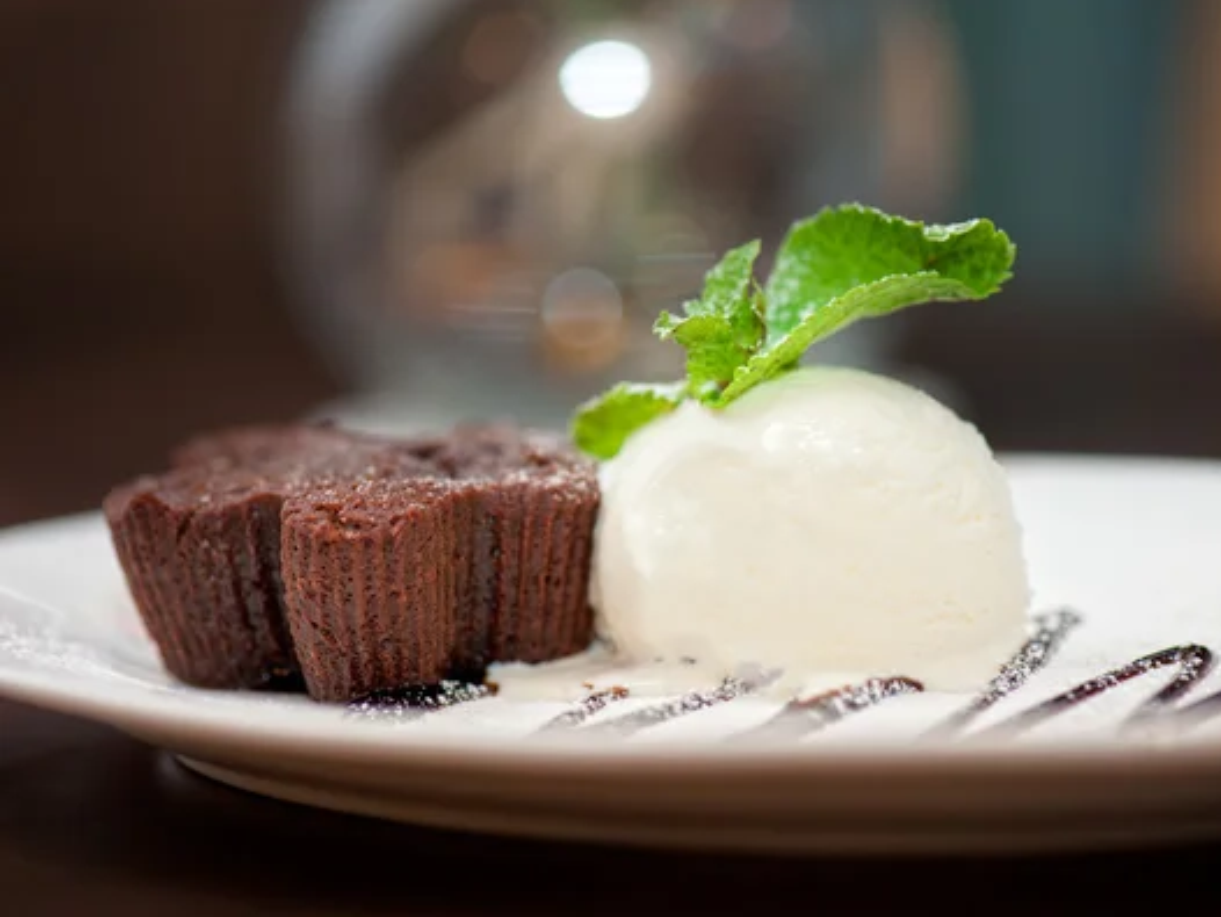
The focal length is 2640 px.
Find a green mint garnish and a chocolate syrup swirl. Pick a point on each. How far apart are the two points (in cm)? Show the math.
Green mint garnish: at (802, 307), depth ≈ 37.8 cm
Chocolate syrup swirl: at (899, 686), depth ≈ 33.8 cm
Offset in the image plane ≈ 5.2 cm
Depth offset = 37.8 - 33.8 = 4.0 cm
Distance = √(offset in the image plane² + depth offset²) = √(5.2² + 4.0²) = 6.6 cm
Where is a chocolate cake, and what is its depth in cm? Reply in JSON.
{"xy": [360, 556], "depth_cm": 33.8}
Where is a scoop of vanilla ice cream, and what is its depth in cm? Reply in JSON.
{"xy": [811, 537], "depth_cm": 35.1}
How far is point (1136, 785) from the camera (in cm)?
27.4
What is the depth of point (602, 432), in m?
0.386
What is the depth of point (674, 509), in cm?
35.8
